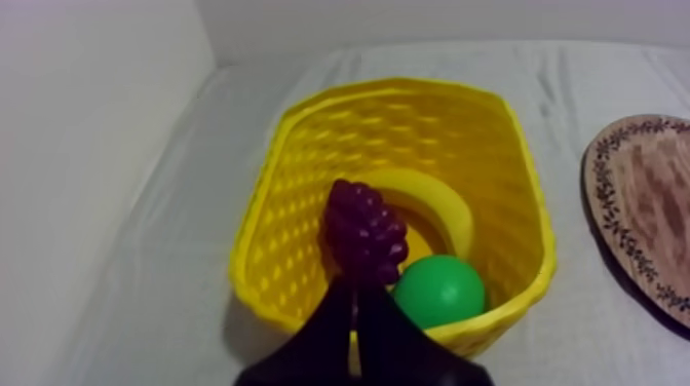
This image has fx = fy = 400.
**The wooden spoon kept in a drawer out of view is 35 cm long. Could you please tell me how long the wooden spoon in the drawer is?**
35 cm long.

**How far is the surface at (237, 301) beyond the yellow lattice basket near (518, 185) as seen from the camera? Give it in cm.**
7.1 cm

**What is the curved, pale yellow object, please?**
It looks like a banana.

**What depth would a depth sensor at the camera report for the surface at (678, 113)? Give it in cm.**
37.6 cm

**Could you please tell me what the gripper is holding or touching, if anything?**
The gripper appears to be holding or touching a bunch of purple grapes.

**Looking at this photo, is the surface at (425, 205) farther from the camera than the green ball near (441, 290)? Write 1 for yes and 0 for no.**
1

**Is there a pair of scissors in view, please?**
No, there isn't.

